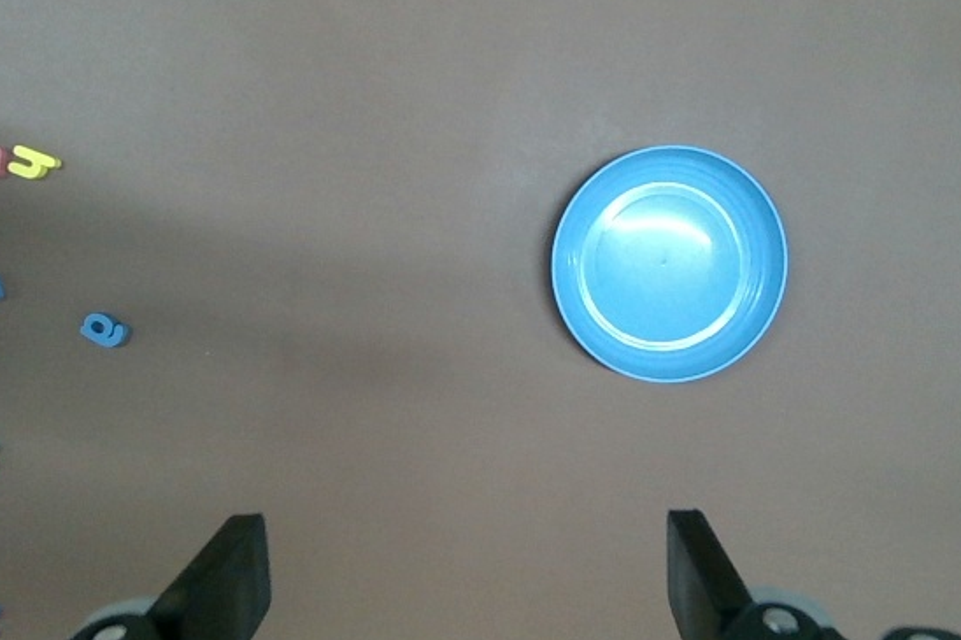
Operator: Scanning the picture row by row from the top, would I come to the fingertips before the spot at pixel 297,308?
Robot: nope
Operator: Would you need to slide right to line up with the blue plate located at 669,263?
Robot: yep
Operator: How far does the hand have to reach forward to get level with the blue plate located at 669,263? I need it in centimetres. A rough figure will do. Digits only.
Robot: 42
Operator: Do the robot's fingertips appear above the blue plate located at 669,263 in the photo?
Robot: nope
